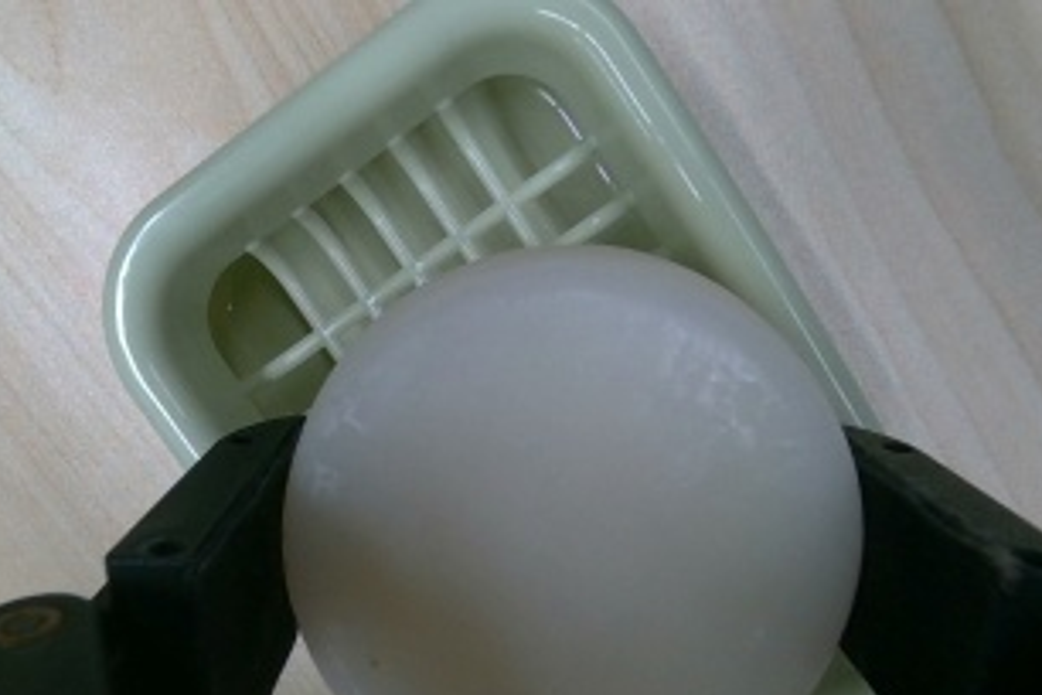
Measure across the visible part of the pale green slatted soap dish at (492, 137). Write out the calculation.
Physical span ≈ 8.4 cm
Edge pixels: (123, 241), (748, 207)
Apparent span = sqrt((748 - 123)^2 + (241 - 207)^2) = 626 px
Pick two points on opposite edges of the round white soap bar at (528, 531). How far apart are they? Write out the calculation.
Physical span ≈ 6.2 cm
Edge pixels: (287, 531), (859, 531)
Apparent span = 859 - 287 = 572 px
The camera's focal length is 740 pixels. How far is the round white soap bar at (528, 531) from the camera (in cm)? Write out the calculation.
Depth = focal length * physical span / apparent span = 740 * 6.2 / 572 = 8.0 cm
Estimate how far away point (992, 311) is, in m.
0.13
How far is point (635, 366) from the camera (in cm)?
7.4
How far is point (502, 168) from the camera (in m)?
0.12
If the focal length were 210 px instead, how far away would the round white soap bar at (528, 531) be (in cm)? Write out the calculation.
Depth = focal length * physical span / apparent span = 210 * 6.2 / 572 = 2.3 cm
